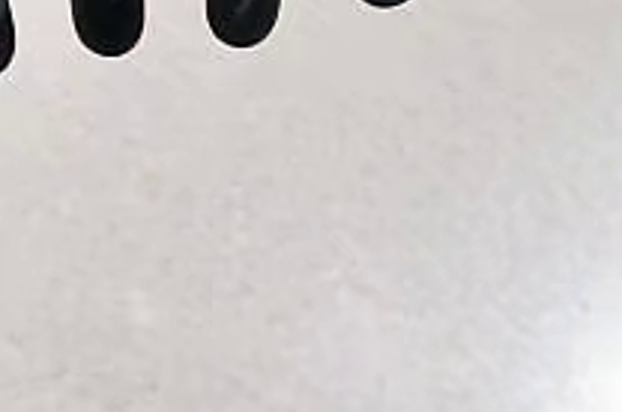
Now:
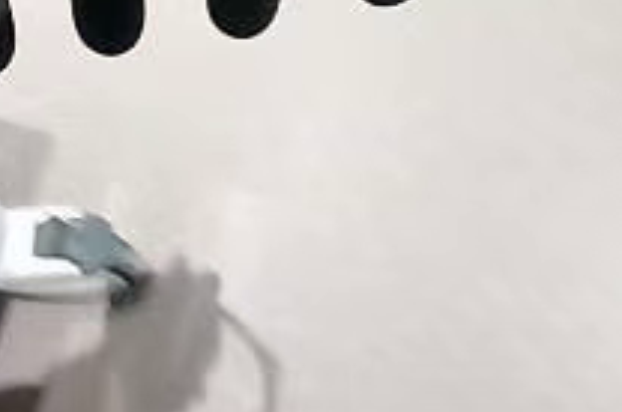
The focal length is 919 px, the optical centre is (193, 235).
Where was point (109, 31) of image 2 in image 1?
on the gripper
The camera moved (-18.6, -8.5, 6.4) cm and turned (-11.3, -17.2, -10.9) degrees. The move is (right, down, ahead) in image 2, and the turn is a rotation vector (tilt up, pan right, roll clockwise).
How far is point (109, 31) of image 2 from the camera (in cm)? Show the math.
Match in image 1: it moves with the camera, so can't triangulate
Estimated depth ≈ 15.9 cm
